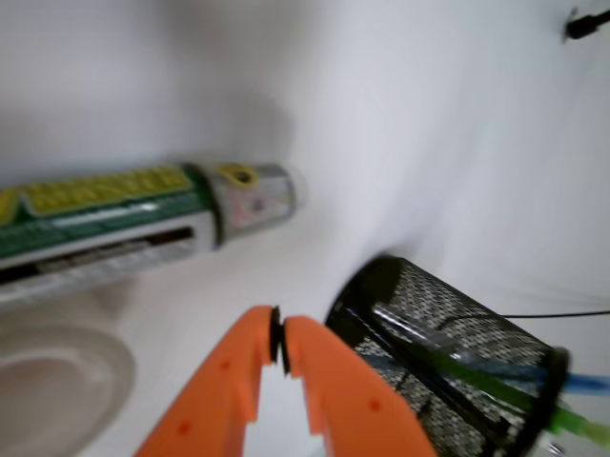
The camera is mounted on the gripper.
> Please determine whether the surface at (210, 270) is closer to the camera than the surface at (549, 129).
Yep
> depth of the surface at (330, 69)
Estimated at 4.2 in.
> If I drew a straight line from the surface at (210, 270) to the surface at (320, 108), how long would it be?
About 2.6 in.
